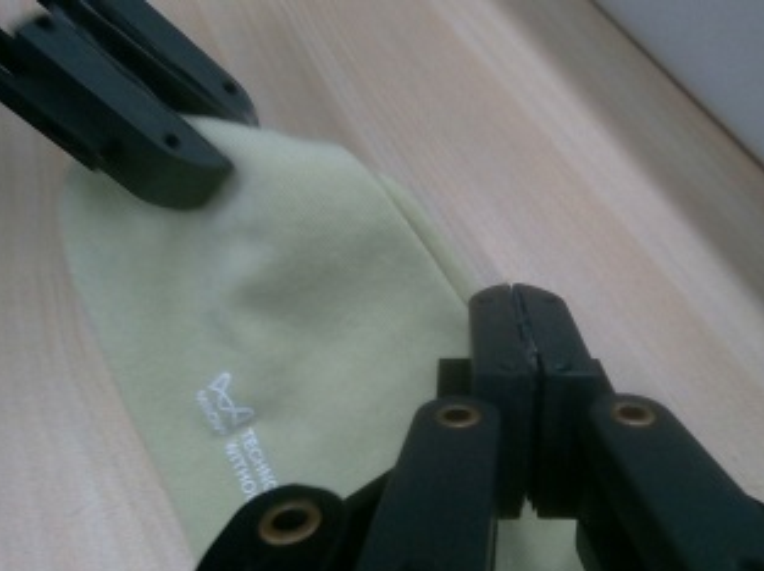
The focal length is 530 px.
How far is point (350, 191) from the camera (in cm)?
11.5
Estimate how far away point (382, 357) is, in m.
0.11
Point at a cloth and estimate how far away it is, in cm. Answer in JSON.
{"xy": [274, 298], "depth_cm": 11.5}
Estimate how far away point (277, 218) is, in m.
0.11
